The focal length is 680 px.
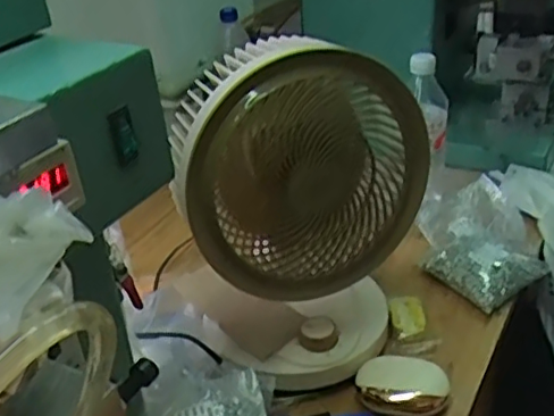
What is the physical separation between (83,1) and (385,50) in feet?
1.716

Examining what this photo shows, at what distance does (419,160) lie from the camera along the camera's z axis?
0.599m

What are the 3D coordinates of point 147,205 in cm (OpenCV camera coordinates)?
(-18.9, -0.4, 99.8)

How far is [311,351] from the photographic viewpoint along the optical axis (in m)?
0.666

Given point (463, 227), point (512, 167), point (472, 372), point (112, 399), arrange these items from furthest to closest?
point (512, 167), point (463, 227), point (472, 372), point (112, 399)

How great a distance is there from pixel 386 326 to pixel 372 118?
22.4cm

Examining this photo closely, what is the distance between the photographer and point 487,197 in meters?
0.906

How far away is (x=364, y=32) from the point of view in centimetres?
113.6

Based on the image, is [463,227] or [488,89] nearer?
[463,227]

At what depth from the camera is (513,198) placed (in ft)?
3.021

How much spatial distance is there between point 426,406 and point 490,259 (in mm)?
227

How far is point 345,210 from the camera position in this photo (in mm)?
627

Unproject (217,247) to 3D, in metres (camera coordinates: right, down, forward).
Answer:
(-0.050, 0.033, 0.571)

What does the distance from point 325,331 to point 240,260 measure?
0.147 meters

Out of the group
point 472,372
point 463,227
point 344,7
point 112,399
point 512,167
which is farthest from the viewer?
point 344,7

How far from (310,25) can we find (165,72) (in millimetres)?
284

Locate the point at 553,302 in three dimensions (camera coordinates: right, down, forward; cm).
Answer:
(37.4, 12.8, 90.8)

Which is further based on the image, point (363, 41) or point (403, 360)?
point (363, 41)

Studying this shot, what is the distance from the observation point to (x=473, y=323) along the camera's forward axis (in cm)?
75.0

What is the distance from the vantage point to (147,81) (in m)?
0.371

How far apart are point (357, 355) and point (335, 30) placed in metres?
0.724

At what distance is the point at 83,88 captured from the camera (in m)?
0.336
